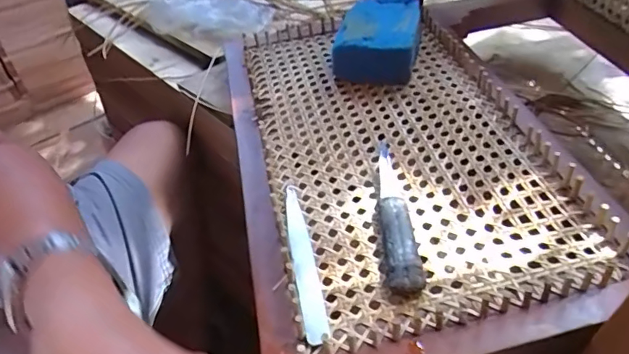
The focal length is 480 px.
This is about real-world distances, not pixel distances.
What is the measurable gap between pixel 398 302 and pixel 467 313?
0.154ft

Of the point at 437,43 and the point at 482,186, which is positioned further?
the point at 437,43

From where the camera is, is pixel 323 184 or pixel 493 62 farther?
pixel 493 62

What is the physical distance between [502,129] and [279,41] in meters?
0.32

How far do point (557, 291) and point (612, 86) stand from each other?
0.48 m

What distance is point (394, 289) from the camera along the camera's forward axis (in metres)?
0.33

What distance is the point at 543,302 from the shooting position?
319 mm

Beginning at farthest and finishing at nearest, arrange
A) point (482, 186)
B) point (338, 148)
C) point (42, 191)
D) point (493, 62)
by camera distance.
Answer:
point (493, 62) → point (338, 148) → point (482, 186) → point (42, 191)

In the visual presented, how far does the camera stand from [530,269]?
13.32 inches

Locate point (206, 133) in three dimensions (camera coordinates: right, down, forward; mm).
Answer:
(-148, -60, 662)

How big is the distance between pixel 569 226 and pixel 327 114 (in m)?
0.26

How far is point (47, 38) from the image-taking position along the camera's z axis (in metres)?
1.60

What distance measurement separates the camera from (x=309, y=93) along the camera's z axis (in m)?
0.55

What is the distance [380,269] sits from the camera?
1.163ft

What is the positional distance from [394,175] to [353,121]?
9.3cm

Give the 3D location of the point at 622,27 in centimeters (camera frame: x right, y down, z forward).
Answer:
(38.7, -18.8, 58.2)

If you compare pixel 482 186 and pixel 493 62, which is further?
pixel 493 62

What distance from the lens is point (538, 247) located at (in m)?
0.35

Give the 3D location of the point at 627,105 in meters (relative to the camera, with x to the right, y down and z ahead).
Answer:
(0.440, -0.101, 0.649)

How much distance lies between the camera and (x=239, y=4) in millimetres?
716

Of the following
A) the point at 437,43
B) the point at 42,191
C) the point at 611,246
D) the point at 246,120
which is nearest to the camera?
the point at 42,191

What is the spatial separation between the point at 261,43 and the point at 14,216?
419 mm

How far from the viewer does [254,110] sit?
0.52 meters
